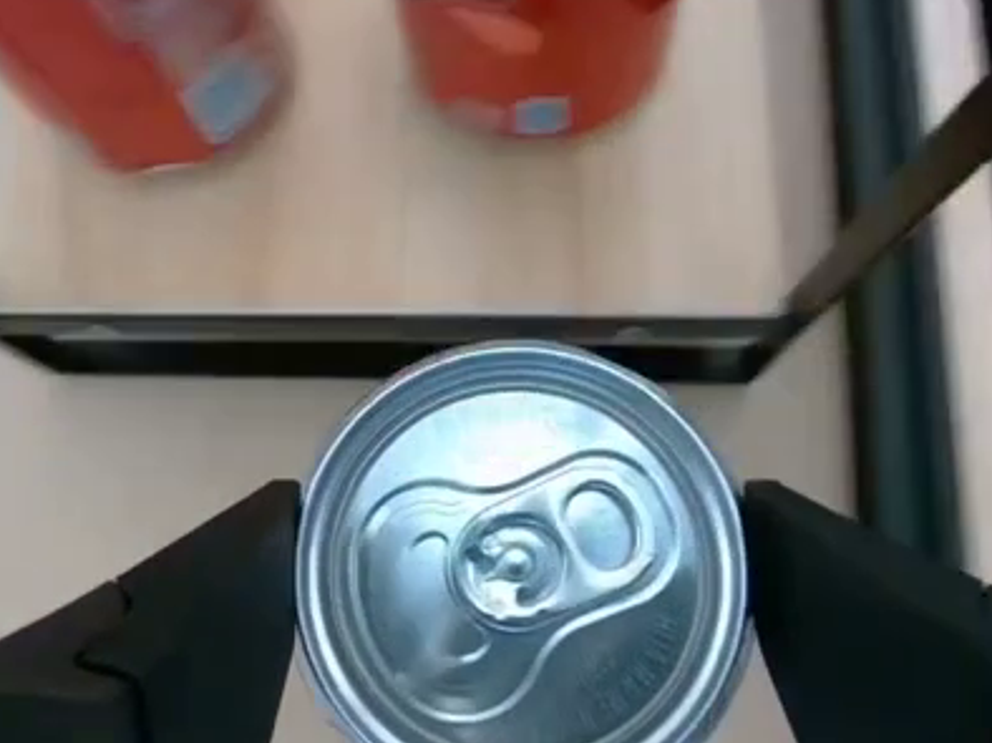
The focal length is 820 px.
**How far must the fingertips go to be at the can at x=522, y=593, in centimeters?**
1.6 centimeters.

